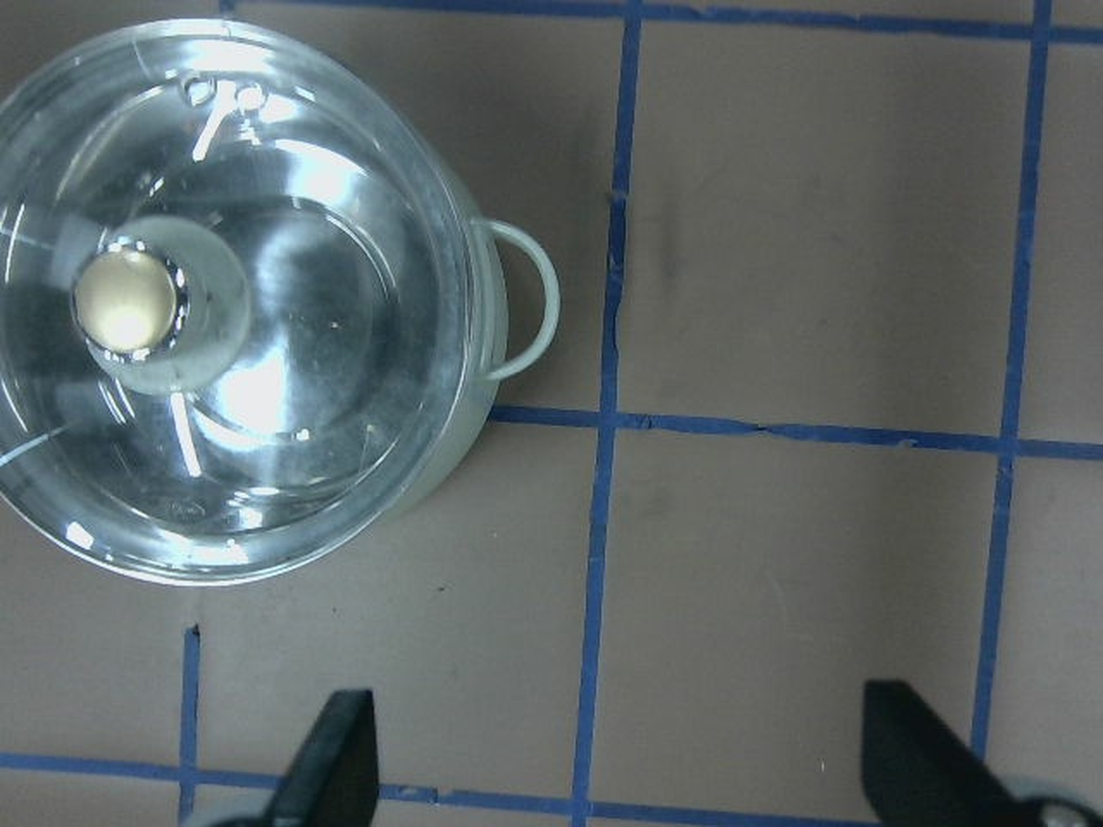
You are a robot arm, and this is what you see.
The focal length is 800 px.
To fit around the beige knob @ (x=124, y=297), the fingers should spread 3.7 cm.
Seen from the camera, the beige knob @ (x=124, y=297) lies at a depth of 28.7 cm.
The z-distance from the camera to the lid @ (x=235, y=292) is 31.4 cm.
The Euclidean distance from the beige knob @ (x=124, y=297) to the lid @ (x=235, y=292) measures 4.0 cm.
